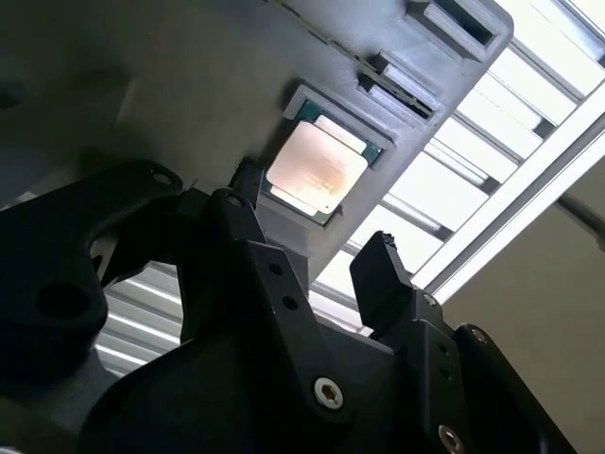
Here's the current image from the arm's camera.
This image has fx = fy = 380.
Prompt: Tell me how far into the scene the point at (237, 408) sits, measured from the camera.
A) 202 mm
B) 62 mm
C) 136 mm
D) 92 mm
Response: B

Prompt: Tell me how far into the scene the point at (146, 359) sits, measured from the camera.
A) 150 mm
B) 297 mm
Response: B

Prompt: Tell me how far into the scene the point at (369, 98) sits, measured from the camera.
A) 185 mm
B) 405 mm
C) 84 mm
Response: A

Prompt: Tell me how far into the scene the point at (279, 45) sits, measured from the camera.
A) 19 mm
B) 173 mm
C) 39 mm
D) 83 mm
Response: B

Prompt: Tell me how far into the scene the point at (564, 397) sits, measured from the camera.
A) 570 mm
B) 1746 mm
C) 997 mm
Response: B

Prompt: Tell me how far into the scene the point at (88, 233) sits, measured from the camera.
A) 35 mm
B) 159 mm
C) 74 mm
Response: C

